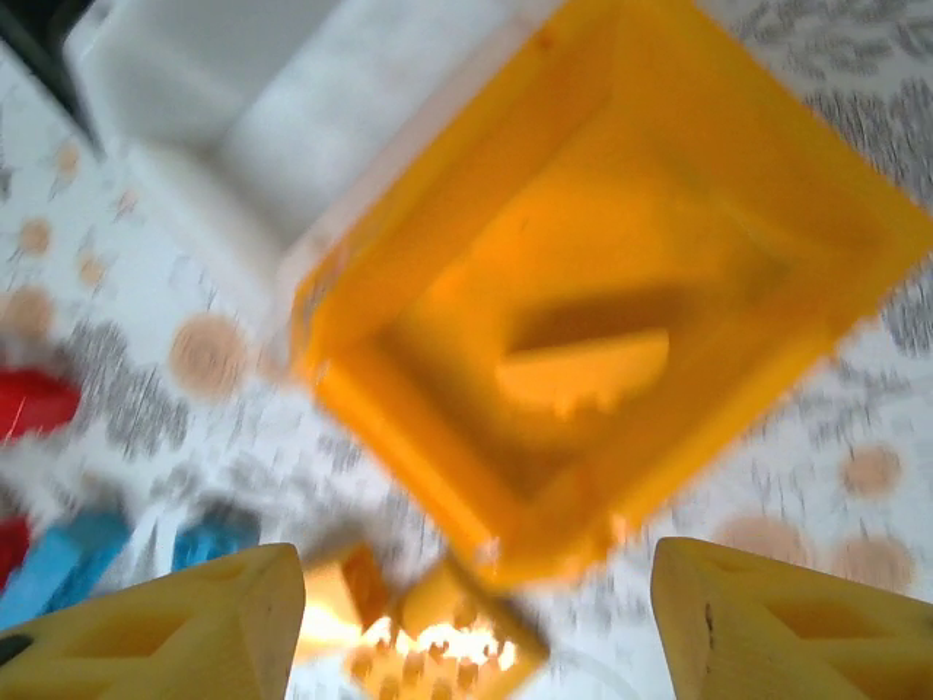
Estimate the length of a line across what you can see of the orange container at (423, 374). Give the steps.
True size ≈ 17.4 cm
Opposite edges: (404, 485), (785, 89)
Size in the image = √((785 - 404)² + (485 - 89)²) = 550 px
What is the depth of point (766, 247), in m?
0.222
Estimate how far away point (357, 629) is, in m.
0.229
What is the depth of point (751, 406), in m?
0.155
